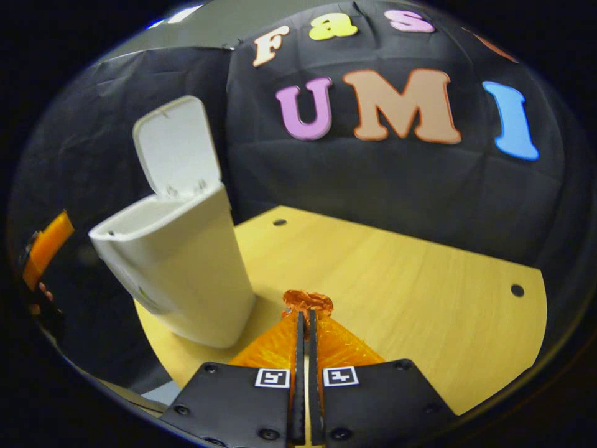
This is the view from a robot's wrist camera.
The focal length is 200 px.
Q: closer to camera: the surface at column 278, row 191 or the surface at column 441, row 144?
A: The surface at column 441, row 144.
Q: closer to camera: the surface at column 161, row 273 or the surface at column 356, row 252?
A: The surface at column 161, row 273.
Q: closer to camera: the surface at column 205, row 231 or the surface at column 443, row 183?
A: The surface at column 205, row 231.
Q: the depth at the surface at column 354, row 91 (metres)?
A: About 0.565 m.
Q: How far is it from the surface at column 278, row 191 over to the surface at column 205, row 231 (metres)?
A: About 0.815 m.
